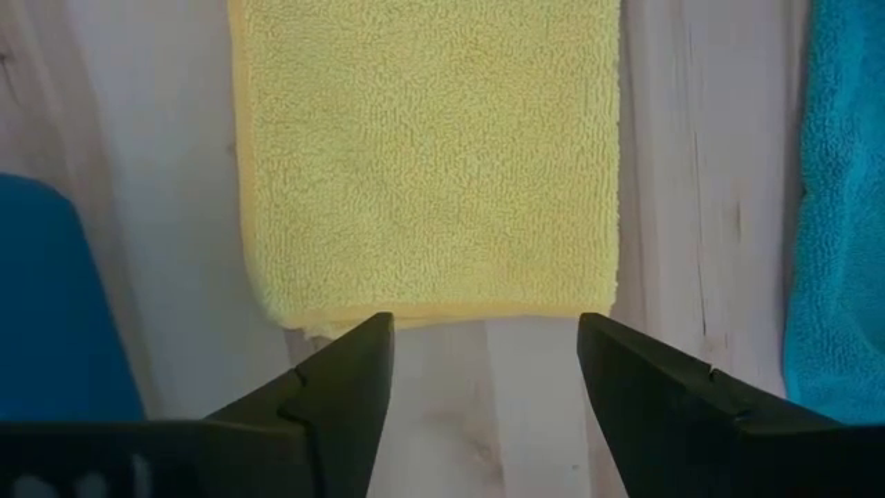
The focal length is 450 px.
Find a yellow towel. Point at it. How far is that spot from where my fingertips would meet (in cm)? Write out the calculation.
Where the fingertips would meet: pixel (487, 328), depth ~ 10.9 cm
Yellow towel: pixel (429, 105), depth ~ 18.2 cm
Ahead = object depth - fingertip depth = 18.2 - 10.9 = 7.3 cm
Right of the fingertips ~ -1.6 cm
Down from the fingertips ~ -7.7 cm
Distance = sqrt(ahead**2 + right**2 + down**2) = sqrt(7.3**2 + (-1.6)**2 + (-7.7)**2) = 10.7 cm
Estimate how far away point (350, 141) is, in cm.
18.0
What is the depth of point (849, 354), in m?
0.22
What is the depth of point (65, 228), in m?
0.16
